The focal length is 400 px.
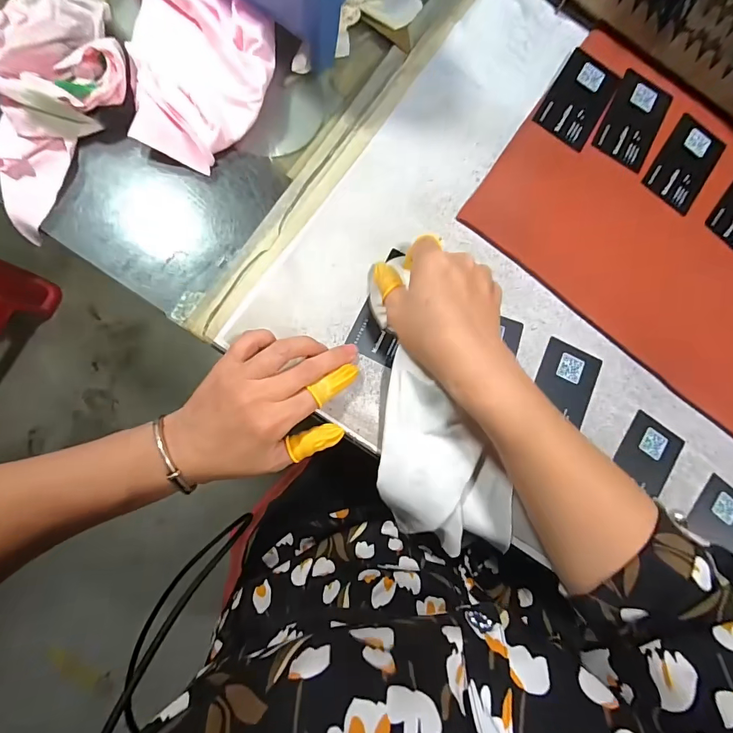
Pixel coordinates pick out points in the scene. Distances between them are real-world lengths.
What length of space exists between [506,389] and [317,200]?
0.663 ft

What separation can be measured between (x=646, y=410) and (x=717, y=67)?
0.972 feet

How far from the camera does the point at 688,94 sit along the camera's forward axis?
36.7 cm

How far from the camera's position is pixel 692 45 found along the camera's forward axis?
13.28 inches

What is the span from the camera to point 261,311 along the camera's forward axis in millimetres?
300

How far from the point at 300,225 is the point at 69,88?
0.585 feet

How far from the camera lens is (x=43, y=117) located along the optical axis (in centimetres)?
27.3

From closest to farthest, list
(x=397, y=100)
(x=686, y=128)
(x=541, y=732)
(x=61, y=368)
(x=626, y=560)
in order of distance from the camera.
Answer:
(x=541, y=732) < (x=626, y=560) < (x=397, y=100) < (x=686, y=128) < (x=61, y=368)

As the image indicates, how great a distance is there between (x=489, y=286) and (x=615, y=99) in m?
0.251

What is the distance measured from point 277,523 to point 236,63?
43.1 centimetres

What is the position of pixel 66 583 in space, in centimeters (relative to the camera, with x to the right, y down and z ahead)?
(-70.3, 51.0, 94.6)

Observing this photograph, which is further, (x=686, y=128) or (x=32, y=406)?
(x=32, y=406)

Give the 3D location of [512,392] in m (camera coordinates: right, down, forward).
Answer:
(0.088, 0.016, 0.243)

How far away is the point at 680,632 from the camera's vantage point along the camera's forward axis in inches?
8.15

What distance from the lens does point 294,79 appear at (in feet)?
1.093

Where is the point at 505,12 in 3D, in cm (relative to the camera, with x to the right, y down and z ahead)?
(12.5, -31.9, 36.3)

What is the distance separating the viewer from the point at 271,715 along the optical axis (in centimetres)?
14.6

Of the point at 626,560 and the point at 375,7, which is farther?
the point at 375,7

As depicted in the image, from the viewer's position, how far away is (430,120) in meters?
0.340

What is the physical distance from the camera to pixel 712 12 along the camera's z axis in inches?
13.71

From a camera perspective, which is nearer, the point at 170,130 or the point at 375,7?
the point at 170,130

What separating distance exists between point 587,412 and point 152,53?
1.453ft

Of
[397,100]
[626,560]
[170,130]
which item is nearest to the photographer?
[626,560]
